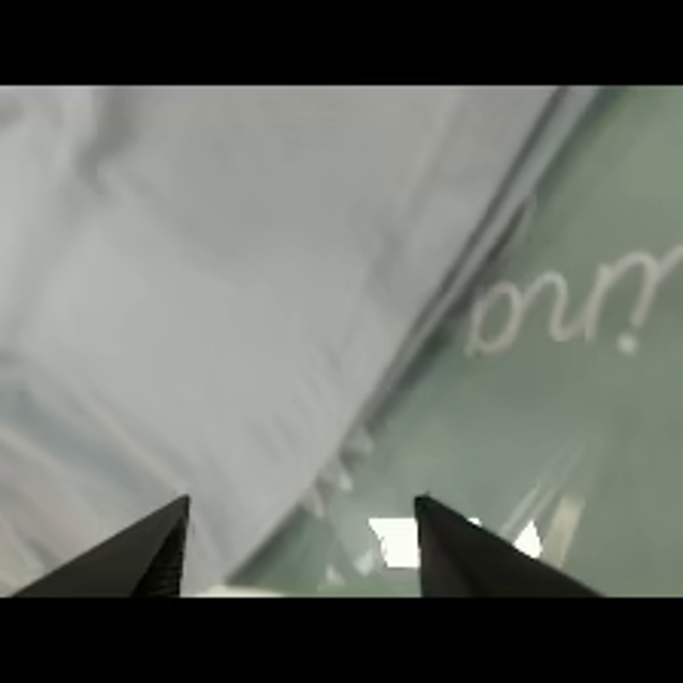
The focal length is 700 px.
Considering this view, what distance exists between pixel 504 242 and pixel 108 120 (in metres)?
0.138

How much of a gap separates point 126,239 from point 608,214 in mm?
164

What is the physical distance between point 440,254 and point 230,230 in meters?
0.071

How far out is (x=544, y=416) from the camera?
0.176 meters

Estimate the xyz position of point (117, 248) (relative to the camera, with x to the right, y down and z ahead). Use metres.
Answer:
(-0.065, -0.048, 0.254)

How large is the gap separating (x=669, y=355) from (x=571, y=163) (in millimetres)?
46

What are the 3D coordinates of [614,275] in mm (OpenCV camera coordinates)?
(68, -22, 150)

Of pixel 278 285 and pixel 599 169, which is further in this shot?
pixel 278 285

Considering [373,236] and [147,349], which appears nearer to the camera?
[373,236]

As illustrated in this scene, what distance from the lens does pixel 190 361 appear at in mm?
256

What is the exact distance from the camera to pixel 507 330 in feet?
0.562

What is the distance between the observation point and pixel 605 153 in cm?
13.8

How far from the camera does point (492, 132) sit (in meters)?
0.153

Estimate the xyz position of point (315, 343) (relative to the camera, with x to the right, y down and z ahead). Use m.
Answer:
(0.006, -0.011, 0.213)

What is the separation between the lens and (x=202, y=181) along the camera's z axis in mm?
213

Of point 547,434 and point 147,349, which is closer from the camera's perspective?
point 547,434

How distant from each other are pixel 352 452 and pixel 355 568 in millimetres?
49

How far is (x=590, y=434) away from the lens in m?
0.170

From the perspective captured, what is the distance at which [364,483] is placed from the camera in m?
0.227

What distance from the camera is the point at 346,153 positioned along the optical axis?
17.7 centimetres

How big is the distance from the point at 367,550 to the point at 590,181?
0.143 m
